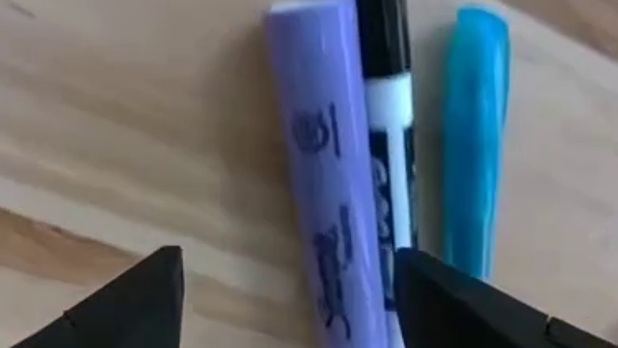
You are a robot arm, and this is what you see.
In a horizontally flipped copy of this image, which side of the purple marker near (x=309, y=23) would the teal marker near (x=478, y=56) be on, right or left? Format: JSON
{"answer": "left"}
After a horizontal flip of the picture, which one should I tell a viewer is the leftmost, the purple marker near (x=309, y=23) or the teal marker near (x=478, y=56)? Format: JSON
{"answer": "the teal marker"}
